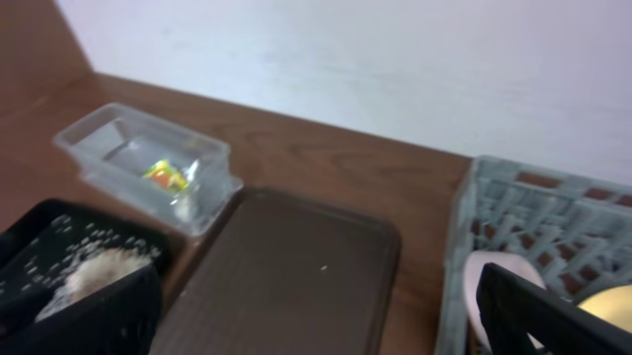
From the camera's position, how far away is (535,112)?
54.3cm

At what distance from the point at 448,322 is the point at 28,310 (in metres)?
0.43

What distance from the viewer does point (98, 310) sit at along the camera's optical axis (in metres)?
0.07

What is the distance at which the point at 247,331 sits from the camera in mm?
429

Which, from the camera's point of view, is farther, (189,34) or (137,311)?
(189,34)

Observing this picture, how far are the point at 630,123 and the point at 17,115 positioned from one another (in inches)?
50.39

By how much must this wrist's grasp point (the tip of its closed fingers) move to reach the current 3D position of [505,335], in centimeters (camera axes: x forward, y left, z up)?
(-1.7, -4.8, -0.5)

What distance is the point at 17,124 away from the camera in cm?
77.5

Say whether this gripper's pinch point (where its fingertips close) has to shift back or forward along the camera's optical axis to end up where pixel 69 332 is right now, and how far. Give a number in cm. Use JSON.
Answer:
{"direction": "back", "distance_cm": 2.9}

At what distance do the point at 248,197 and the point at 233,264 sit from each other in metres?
0.13

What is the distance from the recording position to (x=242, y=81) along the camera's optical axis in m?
0.75

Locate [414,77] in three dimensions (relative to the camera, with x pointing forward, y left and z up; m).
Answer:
(0.584, -0.185, 0.180)

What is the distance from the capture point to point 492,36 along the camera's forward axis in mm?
493

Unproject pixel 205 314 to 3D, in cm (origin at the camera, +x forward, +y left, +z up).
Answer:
(44.6, 15.0, -19.4)

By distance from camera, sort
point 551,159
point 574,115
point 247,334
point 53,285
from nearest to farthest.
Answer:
point 247,334, point 53,285, point 574,115, point 551,159

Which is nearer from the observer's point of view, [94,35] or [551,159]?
[551,159]

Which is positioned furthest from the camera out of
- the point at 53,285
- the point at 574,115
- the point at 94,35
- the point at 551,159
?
the point at 94,35

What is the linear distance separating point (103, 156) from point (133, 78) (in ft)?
1.13

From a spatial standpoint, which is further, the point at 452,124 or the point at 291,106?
the point at 291,106

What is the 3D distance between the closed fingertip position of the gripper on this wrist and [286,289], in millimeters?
397

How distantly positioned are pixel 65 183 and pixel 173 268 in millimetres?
330

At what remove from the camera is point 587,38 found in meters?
0.45

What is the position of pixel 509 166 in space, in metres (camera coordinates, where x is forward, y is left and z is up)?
(0.498, -0.307, 0.015)

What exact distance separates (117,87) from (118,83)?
0.076ft

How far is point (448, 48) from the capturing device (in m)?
0.53

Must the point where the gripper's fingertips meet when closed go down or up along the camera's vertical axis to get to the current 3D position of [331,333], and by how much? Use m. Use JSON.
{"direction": "down", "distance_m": 0.176}

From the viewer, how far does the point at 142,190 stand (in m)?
0.55
